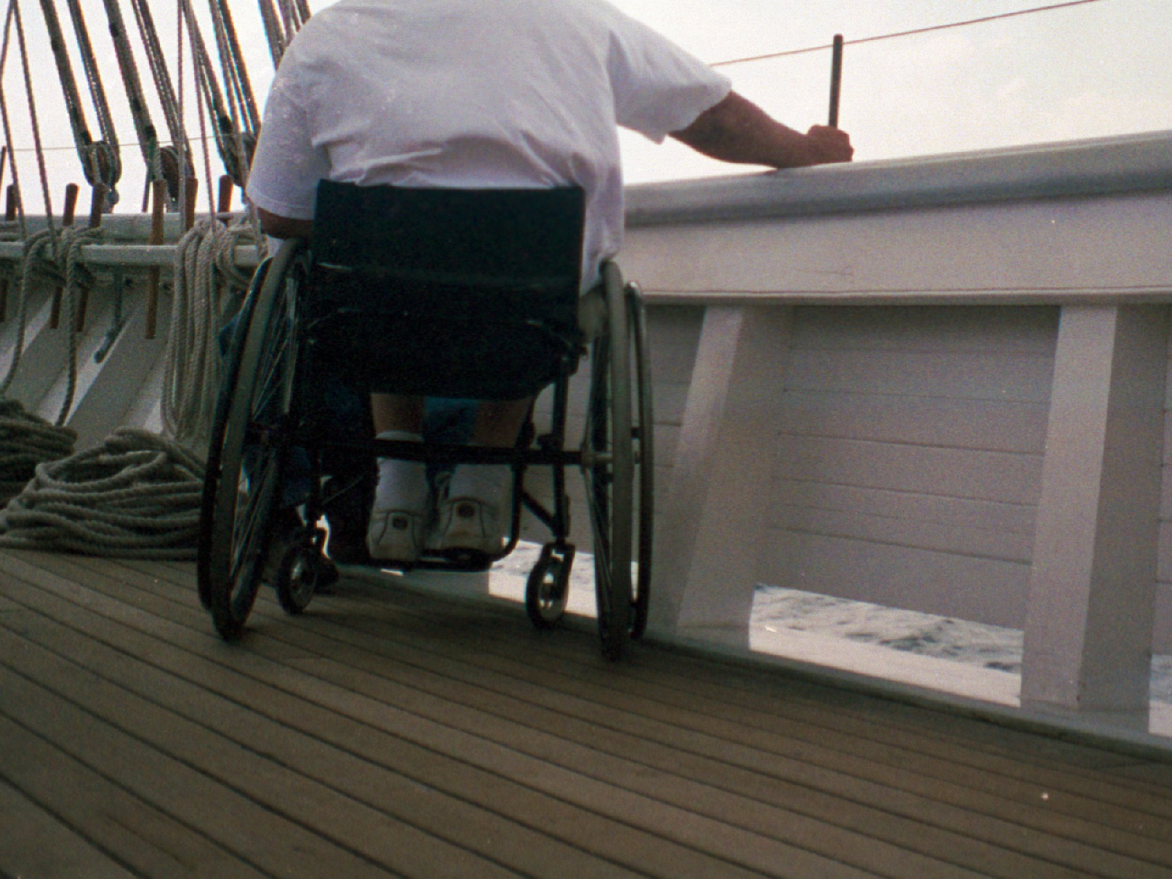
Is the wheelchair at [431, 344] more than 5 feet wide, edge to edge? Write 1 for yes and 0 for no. 0
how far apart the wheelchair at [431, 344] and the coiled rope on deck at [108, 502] roughly 4.4 feet
